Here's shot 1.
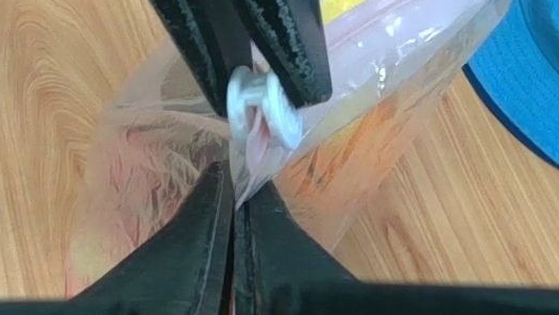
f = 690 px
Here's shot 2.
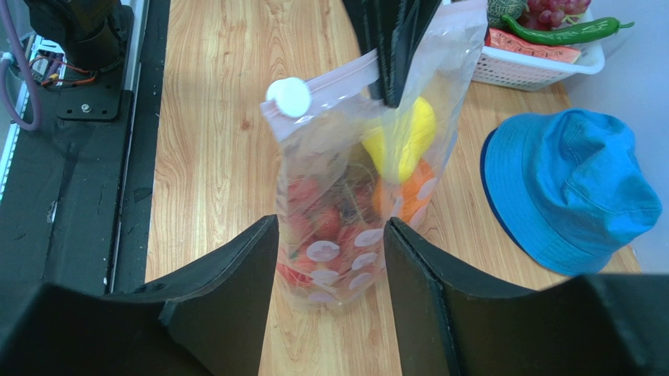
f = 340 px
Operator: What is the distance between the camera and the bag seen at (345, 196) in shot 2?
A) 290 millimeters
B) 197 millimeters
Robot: B
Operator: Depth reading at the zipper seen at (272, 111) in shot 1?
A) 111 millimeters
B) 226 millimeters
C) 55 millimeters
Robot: A
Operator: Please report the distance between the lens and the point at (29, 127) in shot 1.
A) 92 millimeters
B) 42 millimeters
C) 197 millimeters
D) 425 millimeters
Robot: D
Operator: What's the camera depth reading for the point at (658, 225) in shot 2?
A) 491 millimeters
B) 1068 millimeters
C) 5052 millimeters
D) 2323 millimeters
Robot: A
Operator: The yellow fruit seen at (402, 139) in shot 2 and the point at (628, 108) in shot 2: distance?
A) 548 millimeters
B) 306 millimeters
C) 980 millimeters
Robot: A
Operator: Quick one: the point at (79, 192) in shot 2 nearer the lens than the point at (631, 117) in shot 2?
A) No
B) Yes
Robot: B
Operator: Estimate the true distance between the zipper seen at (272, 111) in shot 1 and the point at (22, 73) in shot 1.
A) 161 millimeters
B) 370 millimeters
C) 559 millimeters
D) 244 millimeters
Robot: B
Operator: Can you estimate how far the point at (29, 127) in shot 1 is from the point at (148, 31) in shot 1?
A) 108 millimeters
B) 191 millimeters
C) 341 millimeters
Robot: A
